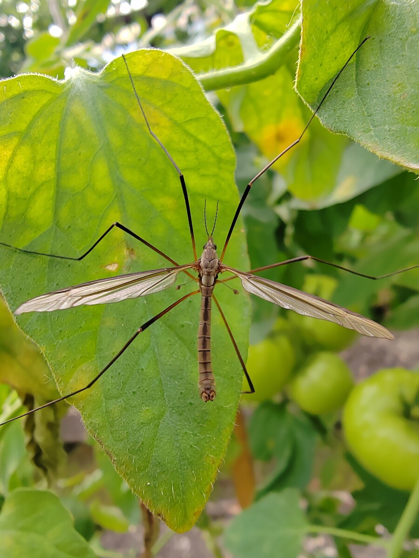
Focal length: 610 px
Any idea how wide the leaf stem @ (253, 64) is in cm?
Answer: 0.3cm
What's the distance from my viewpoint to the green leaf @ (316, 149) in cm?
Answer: 11.2cm
